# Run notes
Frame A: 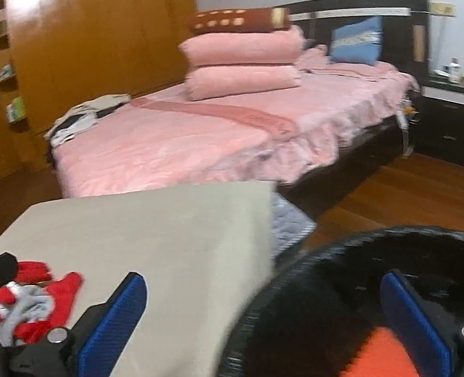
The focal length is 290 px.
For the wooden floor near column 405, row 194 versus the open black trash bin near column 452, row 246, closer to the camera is the open black trash bin.
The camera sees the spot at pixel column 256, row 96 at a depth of 134.7 cm.
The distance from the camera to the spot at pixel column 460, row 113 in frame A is 120.0 cm.
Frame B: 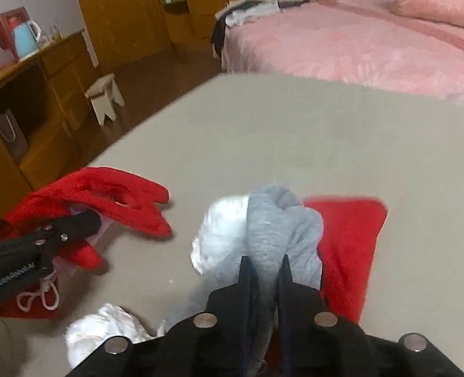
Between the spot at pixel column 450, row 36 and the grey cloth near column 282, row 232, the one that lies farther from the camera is the spot at pixel column 450, row 36.
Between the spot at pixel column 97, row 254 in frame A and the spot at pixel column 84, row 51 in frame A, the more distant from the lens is the spot at pixel column 84, row 51 in frame A.
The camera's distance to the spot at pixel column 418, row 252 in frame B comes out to 16.8 cm.
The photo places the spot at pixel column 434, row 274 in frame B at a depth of 15.2 cm.
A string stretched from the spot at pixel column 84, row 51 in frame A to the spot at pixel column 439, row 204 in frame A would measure 343.6 cm.
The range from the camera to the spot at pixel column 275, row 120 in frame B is 34.0 cm.
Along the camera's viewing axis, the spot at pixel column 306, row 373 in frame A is 24.7 cm out.
